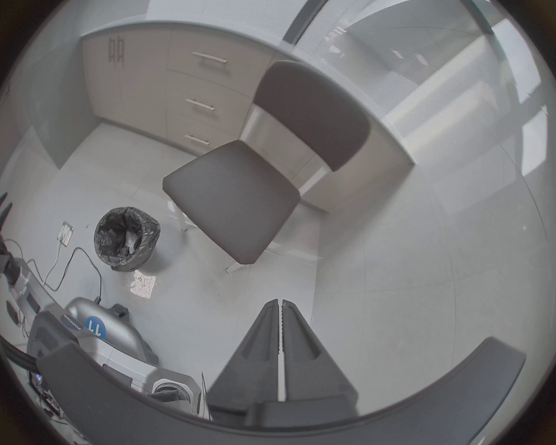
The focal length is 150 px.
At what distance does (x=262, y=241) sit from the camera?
17.50 inches

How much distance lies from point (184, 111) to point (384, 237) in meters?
1.19

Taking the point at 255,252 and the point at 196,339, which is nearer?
the point at 255,252

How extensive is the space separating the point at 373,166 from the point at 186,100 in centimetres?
98.7

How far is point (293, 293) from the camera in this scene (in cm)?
90.8

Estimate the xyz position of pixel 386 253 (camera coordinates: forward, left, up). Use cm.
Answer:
(60.6, -50.6, -14.4)

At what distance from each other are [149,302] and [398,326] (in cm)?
110.2

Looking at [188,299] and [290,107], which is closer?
[290,107]

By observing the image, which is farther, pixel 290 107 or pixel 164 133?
pixel 164 133

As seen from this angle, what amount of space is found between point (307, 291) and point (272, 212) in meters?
0.70

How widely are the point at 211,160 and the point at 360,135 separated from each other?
0.48 m

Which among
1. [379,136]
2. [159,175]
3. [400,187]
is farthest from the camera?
[159,175]

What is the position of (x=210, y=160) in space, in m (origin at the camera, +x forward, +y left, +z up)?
(0.471, 0.232, 0.210)

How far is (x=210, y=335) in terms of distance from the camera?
621 millimetres

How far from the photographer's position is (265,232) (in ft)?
1.51

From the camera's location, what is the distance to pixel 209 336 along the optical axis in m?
0.62

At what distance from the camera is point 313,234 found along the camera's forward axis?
1.15 metres

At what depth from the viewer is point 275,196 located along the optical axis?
1.764 feet

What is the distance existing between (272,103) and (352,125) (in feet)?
0.86

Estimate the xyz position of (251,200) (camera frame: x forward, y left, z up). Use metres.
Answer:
(0.482, 0.086, 0.071)

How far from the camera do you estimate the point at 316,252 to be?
110.3 centimetres

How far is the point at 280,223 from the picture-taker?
1.657ft

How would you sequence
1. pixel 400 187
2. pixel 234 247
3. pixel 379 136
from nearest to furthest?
1. pixel 234 247
2. pixel 379 136
3. pixel 400 187
